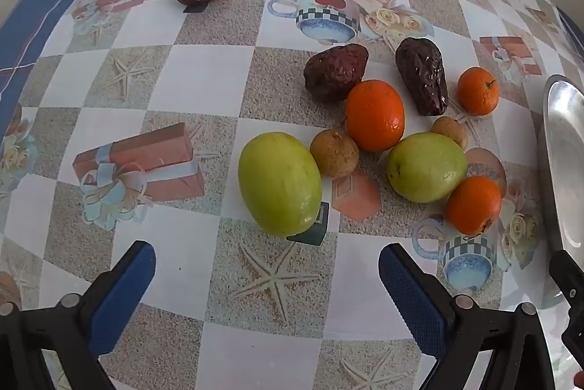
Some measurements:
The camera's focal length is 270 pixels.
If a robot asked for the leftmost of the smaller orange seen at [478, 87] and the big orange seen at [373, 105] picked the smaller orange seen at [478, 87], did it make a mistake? yes
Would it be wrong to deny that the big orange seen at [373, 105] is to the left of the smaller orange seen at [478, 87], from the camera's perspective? yes
